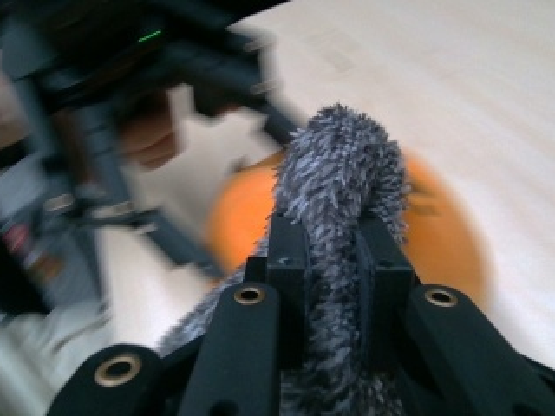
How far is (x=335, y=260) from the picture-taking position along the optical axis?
82 millimetres

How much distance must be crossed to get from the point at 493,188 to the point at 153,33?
0.734 feet

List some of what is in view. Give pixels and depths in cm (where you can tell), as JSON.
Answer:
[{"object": "grey fuzzy cloth", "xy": [339, 200], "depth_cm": 8.7}, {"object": "orange toy", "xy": [439, 234]}]

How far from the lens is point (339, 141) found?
9.3cm

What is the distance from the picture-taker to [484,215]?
0.235 m

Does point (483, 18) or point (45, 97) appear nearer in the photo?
point (45, 97)

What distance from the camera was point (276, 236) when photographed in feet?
0.268

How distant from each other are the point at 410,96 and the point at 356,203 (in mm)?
274

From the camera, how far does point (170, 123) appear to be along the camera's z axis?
0.201 meters

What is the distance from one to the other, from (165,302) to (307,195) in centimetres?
18.3

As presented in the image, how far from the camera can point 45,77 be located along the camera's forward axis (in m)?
0.145

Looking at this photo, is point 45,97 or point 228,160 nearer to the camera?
point 45,97

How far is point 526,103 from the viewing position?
0.960ft

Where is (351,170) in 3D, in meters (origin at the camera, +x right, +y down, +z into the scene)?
(0.018, -0.009, 0.089)

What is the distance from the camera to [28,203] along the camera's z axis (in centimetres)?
143.1

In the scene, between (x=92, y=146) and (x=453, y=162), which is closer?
(x=92, y=146)

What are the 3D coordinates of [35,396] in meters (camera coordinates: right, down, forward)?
(-0.192, 0.149, 0.301)

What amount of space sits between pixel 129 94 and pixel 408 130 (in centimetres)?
21.5
